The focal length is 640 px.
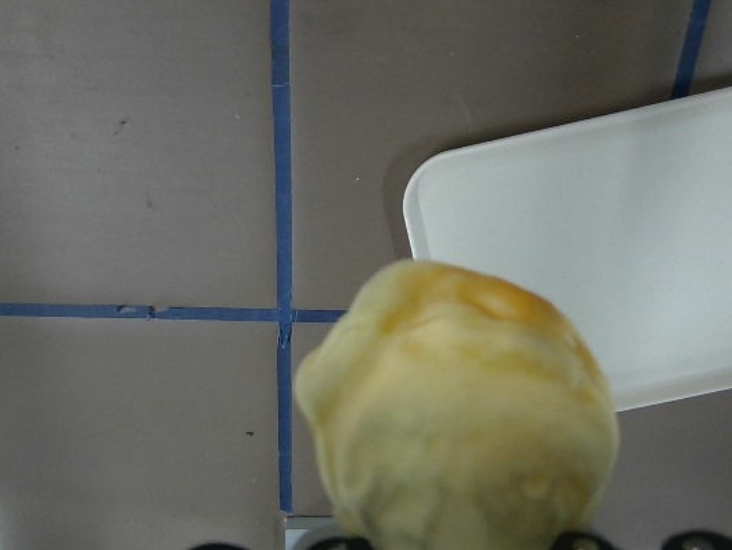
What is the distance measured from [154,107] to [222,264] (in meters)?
0.105

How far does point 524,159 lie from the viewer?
38.6cm

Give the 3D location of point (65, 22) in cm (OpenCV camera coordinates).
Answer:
(-16.5, -13.9, 35.4)

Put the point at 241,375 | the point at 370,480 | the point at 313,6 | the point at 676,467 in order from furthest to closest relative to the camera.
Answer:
the point at 676,467, the point at 241,375, the point at 313,6, the point at 370,480

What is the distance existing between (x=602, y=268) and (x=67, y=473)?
16.63 inches

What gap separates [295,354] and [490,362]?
12.57 inches

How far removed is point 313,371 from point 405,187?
250mm

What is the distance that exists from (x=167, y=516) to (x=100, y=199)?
26.6cm

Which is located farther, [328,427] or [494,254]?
[494,254]

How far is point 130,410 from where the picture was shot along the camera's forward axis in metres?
0.471

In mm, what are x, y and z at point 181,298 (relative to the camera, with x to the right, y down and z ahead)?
(-123, 16, 430)

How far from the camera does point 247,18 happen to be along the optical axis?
1.160 feet

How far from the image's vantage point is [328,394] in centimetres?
15.6

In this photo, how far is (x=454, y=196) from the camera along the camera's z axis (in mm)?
396

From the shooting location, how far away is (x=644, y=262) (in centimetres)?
41.8

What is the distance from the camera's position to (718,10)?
0.352 m

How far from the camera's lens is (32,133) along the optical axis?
1.251 feet

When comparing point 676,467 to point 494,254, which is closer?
point 494,254

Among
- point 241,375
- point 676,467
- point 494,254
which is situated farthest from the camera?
point 676,467

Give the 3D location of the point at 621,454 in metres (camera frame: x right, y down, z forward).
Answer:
(0.200, 0.141, 0.494)

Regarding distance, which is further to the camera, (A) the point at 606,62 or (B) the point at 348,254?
(B) the point at 348,254

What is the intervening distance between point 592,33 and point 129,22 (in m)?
0.260

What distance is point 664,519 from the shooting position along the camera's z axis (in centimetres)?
52.7
